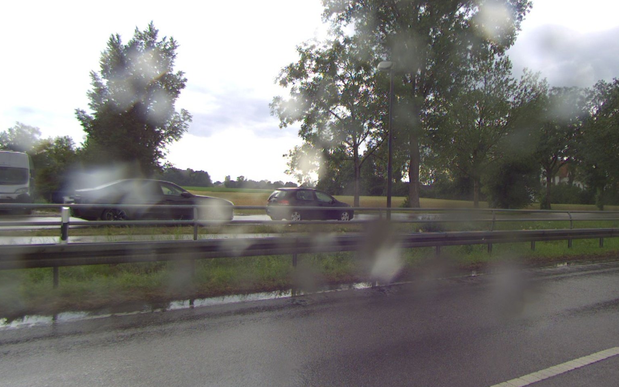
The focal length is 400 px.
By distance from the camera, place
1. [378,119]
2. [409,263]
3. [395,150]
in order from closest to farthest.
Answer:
[409,263]
[378,119]
[395,150]

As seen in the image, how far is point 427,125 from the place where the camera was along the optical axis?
105 ft

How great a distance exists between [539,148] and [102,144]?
1602 inches

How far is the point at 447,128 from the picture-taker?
35.5 metres

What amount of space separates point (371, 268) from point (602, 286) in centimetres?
416

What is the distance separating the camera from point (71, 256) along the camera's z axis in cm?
580

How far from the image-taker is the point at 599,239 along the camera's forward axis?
559 inches

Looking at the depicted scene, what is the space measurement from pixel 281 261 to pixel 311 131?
1690cm

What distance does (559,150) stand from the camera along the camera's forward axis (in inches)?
1544

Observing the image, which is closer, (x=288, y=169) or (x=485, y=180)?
(x=288, y=169)

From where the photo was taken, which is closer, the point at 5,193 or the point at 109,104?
the point at 5,193

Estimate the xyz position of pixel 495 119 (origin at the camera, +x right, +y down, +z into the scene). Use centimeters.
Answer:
(1758, -674, 3738)

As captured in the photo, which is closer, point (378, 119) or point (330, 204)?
point (330, 204)

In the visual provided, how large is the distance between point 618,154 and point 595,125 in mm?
3976

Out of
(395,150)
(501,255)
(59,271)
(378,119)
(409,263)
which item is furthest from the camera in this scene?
(395,150)

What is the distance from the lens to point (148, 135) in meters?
29.2

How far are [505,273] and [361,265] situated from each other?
303 centimetres

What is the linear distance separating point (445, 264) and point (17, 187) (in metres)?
17.7

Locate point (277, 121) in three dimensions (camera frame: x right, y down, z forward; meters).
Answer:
(-2.14, -4.67, 27.02)

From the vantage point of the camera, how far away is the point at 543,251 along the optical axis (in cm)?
1077

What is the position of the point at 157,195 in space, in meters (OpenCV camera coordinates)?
(-5.06, 0.07, 13.46)

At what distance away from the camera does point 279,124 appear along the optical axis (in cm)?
2720

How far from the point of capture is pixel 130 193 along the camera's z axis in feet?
42.9
